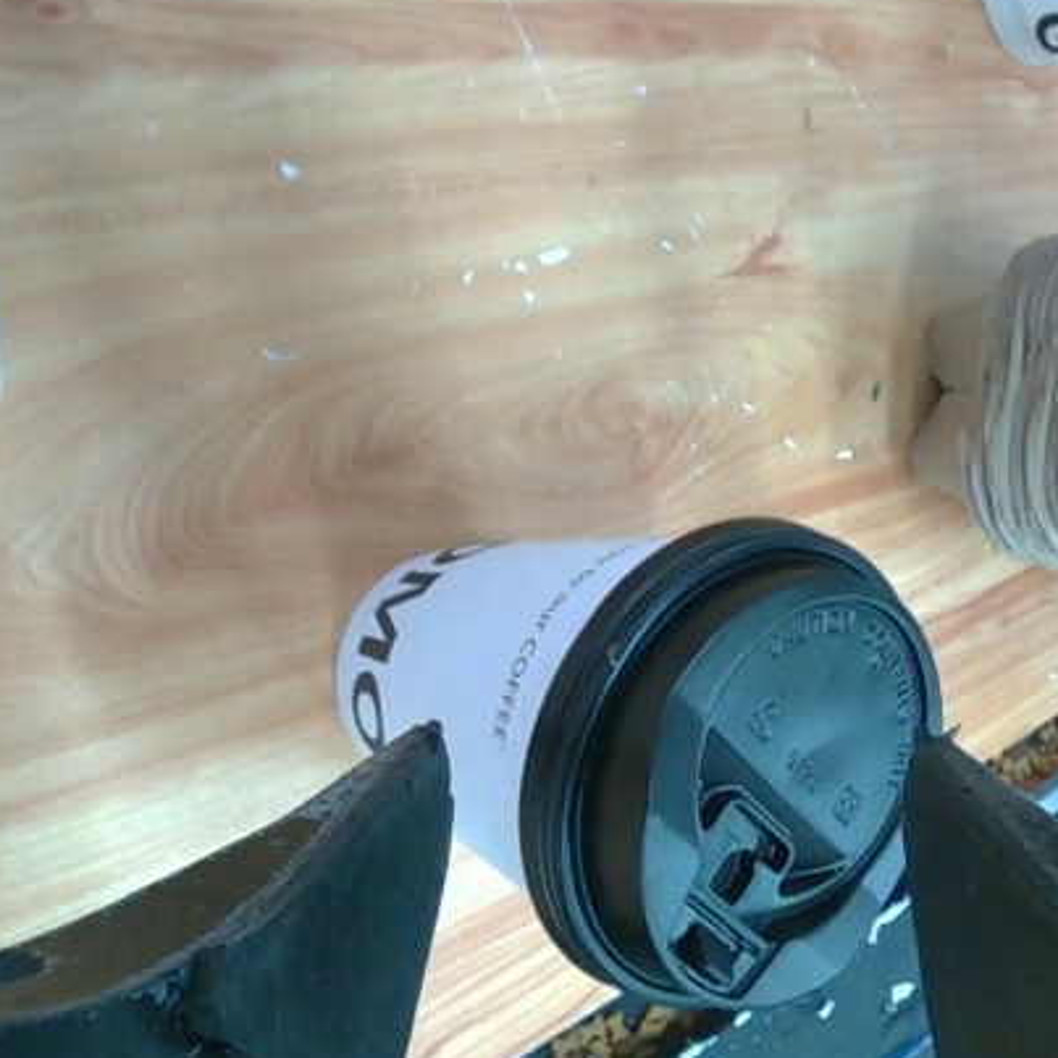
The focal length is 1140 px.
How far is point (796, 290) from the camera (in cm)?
35.2
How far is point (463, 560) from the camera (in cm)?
25.1
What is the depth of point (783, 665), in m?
0.192
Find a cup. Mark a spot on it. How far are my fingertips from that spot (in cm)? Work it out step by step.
Where the fingertips would meet: at (676, 756), depth ≈ 14.9 cm
Cup: at (670, 683), depth ≈ 17.6 cm
Ahead = object depth - fingertip depth = 17.6 - 14.9 = 2.7 cm
Right of the fingertips ≈ -0.1 cm
Down from the fingertips ≈ -0.8 cm
Distance = √(ahead² + right² + down²) = √(2.7² + (-0.1)² + (-0.8)²) = 2.8 cm
